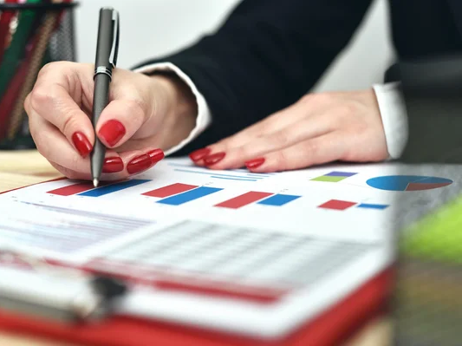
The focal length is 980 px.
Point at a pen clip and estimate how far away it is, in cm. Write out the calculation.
Pixel: (115, 38)
Opposite edges: (114, 68), (116, 10)
Size in the image = √((116 − 114)² + (68 − 10)²) = 58 px
Real size ≈ 4.2 cm
Depth = focal length × real size ÷ size in the image = 980 × 4.2 ÷ 58 = 71.0 cm
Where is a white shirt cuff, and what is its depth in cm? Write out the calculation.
Pixel: (198, 98)
Opposite edges: (165, 62), (199, 134)
Size in the image = √((199 − 165)² + (134 − 62)²) = 80 px
Real size ≈ 6.3 cm
Depth = focal length × real size ÷ size in the image = 980 × 6.3 ÷ 80 = 77.2 cm
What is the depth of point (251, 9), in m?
0.889
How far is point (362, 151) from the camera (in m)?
0.711
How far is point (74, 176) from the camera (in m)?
0.663
